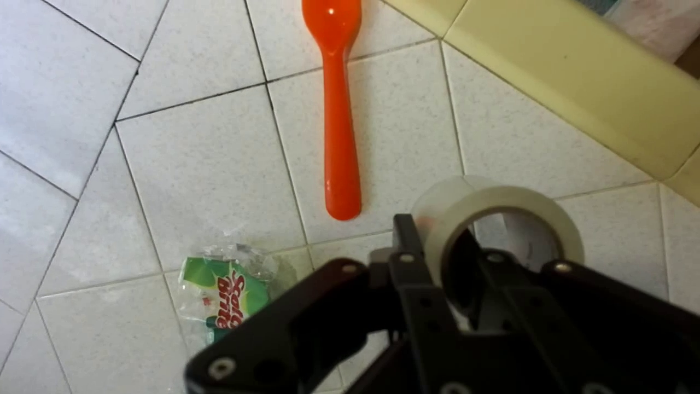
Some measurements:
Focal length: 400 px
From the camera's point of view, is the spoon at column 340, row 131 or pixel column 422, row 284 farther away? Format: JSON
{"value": "spoon at column 340, row 131"}

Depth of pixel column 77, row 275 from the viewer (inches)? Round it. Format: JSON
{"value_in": 12}

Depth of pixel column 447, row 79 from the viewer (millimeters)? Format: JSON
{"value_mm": 238}

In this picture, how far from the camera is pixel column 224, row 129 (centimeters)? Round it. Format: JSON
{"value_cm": 26}

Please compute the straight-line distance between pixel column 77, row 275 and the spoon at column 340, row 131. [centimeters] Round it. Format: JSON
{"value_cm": 23}

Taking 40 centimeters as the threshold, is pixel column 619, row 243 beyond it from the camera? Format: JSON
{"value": false}

